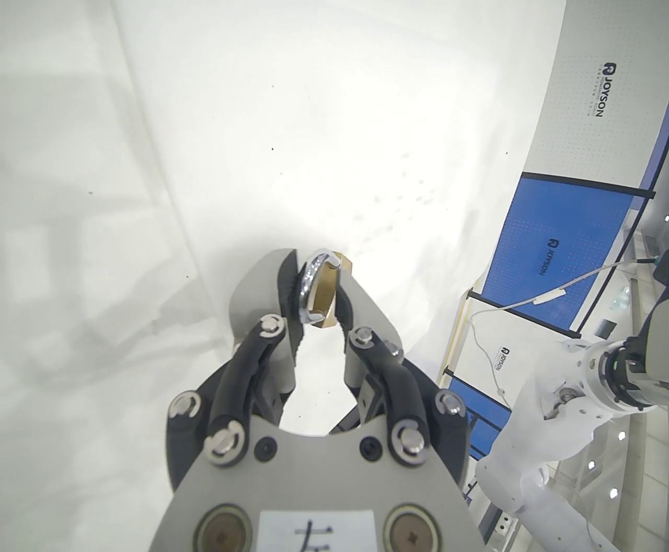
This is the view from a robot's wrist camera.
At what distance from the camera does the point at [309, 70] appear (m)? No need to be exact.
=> 0.11 m.
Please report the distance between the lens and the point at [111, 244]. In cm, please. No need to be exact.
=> 9 cm.
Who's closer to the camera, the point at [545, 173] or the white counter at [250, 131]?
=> The white counter at [250, 131].
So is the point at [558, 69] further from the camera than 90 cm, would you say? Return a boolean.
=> True
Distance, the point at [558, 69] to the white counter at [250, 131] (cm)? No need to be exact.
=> 317 cm.
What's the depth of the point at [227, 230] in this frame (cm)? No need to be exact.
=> 11 cm.
